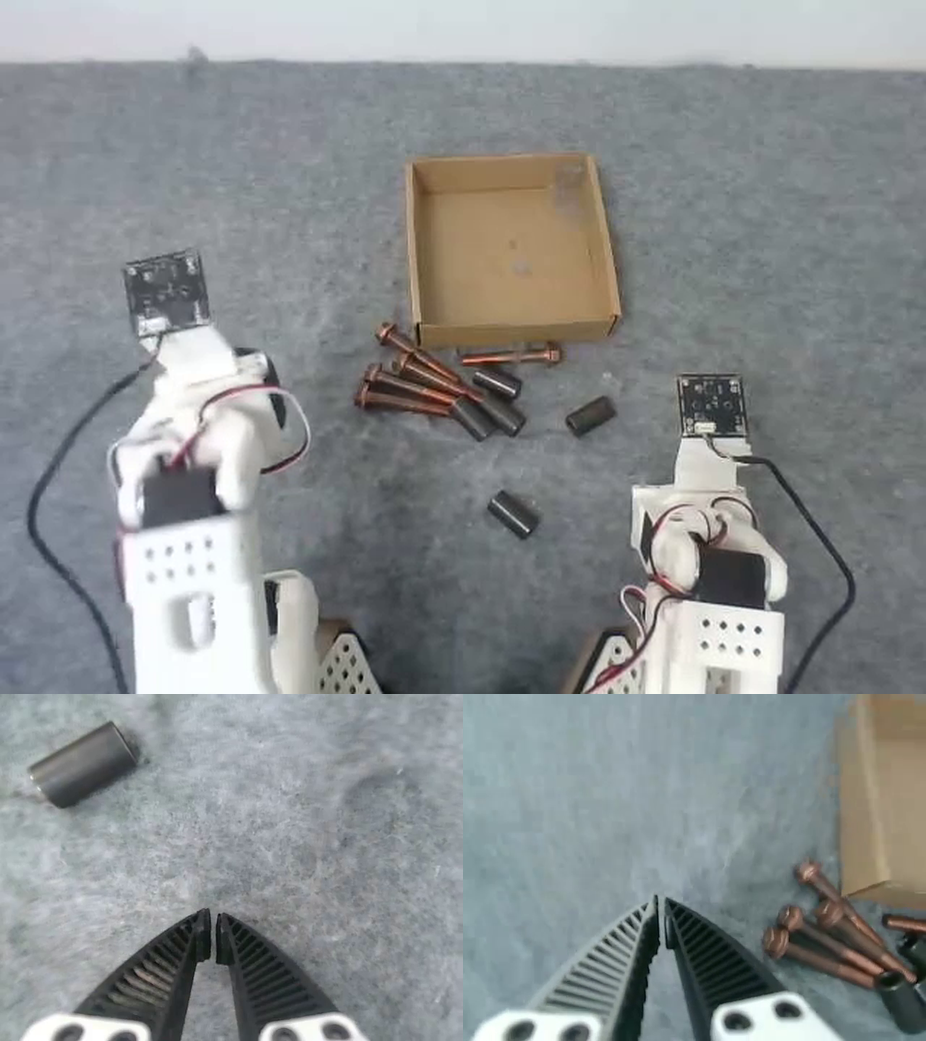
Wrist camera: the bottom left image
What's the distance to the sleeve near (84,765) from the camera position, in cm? I'd say 11.8 centimetres.
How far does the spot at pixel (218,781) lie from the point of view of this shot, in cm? Somewhere near 13.0 centimetres.
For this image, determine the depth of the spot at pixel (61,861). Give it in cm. Looks like 12.6 centimetres.
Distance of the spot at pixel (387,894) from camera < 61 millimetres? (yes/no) no
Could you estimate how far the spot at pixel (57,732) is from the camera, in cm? Somewhere near 12.9 centimetres.
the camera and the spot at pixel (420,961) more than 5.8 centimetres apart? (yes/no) yes
